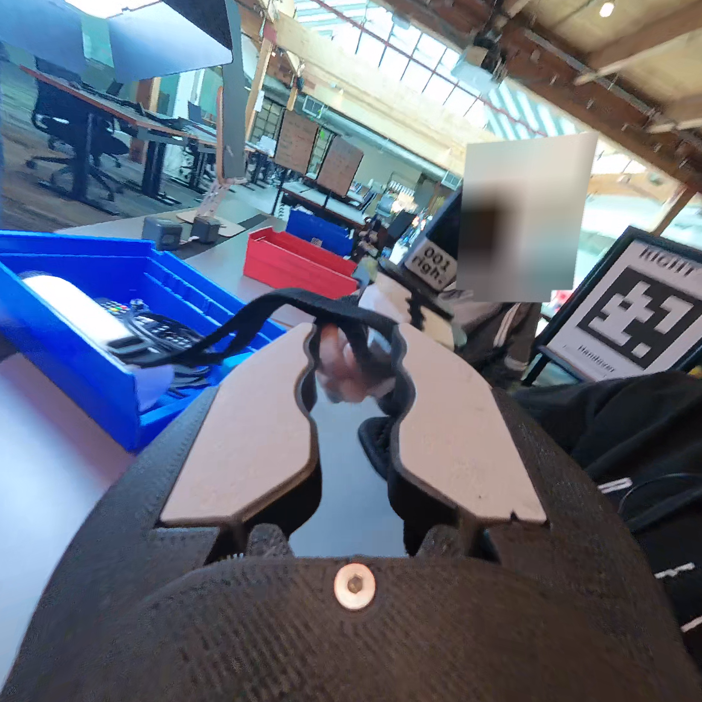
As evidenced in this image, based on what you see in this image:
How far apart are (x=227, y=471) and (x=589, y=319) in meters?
0.84

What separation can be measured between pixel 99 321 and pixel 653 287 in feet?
2.90

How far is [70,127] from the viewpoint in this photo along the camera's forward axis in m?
2.73

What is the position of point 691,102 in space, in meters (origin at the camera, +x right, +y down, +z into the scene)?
(3.796, -2.766, 3.758)

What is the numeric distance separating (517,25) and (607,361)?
4691mm

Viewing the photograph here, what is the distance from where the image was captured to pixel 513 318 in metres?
1.10

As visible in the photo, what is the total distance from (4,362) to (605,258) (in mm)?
980

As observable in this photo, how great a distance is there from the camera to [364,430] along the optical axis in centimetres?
49.7

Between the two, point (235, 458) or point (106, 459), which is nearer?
point (235, 458)

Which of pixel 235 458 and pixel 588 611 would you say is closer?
pixel 588 611

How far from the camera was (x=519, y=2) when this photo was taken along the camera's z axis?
3301 millimetres

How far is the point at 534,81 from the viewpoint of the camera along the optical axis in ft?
13.77

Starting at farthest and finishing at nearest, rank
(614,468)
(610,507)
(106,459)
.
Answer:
1. (614,468)
2. (106,459)
3. (610,507)

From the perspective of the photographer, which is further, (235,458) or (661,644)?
(235,458)

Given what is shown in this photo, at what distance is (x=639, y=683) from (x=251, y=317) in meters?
0.17

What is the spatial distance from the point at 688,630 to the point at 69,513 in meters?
0.49

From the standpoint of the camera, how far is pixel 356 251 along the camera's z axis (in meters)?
1.37

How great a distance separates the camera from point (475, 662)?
0.04 meters

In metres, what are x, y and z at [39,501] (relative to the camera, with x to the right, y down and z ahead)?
(-0.248, 0.120, 0.278)

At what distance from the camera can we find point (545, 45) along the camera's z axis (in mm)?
3664

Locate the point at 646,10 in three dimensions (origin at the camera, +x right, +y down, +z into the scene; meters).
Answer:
(2.695, -3.099, 3.084)

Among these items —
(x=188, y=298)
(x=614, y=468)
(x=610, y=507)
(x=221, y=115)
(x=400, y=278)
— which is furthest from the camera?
(x=221, y=115)

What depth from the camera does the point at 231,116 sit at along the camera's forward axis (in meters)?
1.01
